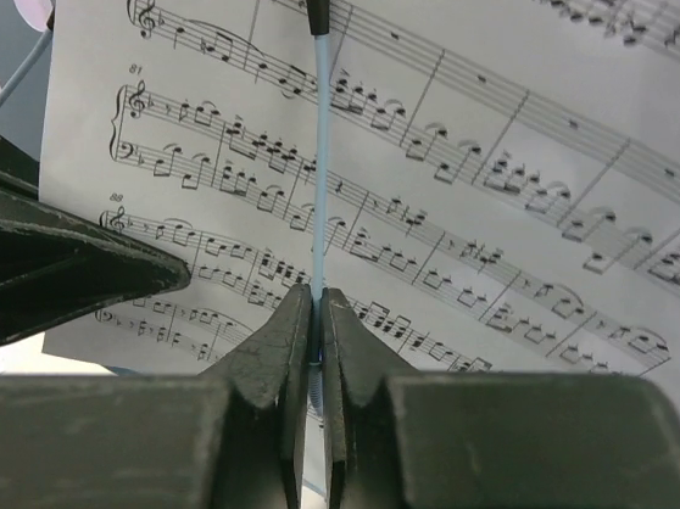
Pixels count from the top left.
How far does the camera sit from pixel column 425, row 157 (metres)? ~0.123 metres
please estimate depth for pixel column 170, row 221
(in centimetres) ~16.5 centimetres
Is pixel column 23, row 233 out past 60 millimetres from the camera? yes
